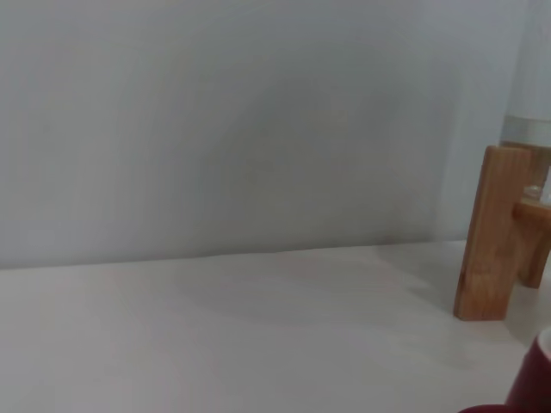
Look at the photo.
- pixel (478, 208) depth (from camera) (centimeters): 40.9
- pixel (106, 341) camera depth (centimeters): 33.7
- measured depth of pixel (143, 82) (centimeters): 45.3
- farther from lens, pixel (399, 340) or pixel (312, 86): pixel (312, 86)
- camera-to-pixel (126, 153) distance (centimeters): 46.4
